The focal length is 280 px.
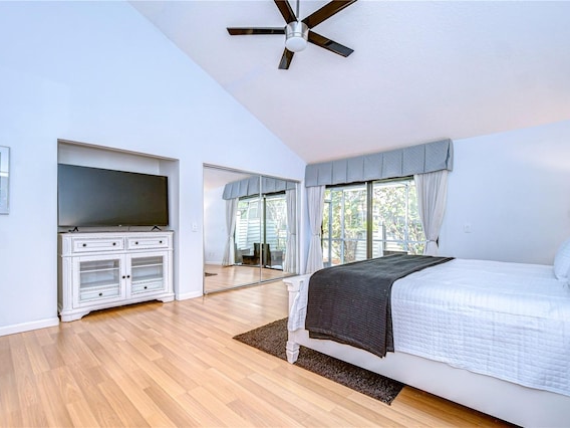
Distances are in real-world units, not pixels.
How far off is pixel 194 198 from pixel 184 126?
102 centimetres

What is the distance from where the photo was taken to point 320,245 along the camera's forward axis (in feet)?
18.7

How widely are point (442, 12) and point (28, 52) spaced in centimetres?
398

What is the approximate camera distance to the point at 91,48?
123 inches

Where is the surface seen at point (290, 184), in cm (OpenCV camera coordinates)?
(11, -61, 571)

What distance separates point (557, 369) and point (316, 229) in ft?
14.7

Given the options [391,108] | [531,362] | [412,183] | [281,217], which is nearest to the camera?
[531,362]

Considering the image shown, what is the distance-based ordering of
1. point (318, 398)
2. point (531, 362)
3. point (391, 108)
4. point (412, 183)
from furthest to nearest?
1. point (412, 183)
2. point (391, 108)
3. point (318, 398)
4. point (531, 362)

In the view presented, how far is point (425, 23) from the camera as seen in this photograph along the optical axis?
2.62 meters

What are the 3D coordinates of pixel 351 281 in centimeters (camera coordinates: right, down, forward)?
(45, 46, 187)

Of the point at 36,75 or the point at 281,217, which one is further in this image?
the point at 281,217

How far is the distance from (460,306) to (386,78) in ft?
9.21

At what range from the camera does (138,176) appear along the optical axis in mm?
3662

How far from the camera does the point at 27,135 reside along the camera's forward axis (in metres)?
2.72

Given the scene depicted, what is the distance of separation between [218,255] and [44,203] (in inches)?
89.9

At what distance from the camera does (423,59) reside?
2970 mm

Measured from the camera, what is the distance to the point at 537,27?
7.91ft

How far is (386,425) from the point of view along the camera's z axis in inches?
56.9

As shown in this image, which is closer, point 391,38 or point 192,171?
point 391,38

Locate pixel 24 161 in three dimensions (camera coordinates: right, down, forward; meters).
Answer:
(-2.57, -0.52, 2.71)

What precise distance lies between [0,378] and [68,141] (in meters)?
2.25

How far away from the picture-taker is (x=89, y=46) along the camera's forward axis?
10.2ft

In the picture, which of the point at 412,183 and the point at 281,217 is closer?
the point at 412,183
